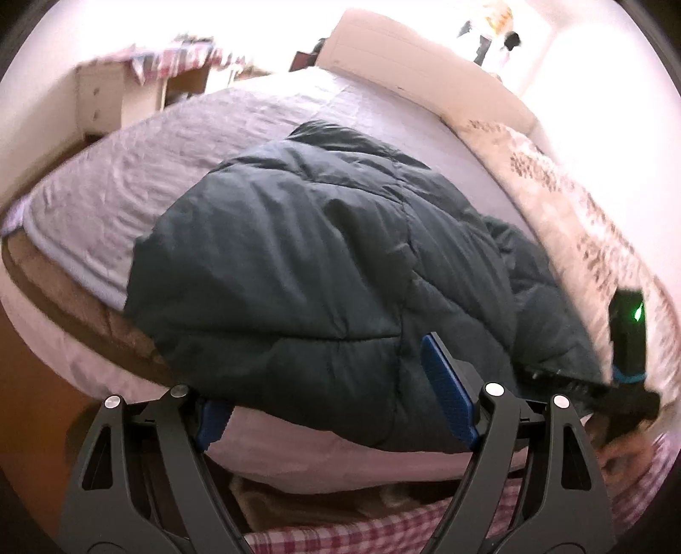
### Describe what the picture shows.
A dark quilted garment lies over the edge of a bed in front of a gripper's two jaws, with a cloth-topped desk in the background and a hand holding a black device at the right.

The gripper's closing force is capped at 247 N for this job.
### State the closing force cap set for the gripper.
247 N

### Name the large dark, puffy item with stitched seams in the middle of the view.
a quilted jacket

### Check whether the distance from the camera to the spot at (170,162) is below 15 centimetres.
No

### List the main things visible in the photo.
quilted jacket, bed, headboard, desk, checkered cloth, floral fabric, gripper jaws, hand holding a device

